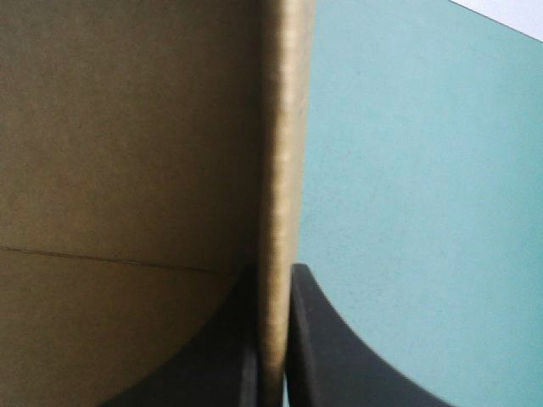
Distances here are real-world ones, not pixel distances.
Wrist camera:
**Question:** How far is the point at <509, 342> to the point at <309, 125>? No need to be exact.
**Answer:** 292 millimeters

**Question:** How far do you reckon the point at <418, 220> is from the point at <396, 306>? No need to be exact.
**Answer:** 89 millimeters

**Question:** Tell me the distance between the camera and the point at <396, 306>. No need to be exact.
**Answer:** 390 millimeters

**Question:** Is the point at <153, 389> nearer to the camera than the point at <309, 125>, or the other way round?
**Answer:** the point at <153, 389>

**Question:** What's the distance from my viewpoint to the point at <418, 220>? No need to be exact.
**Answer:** 421 millimeters

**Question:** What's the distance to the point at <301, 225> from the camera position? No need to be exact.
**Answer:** 381 millimeters

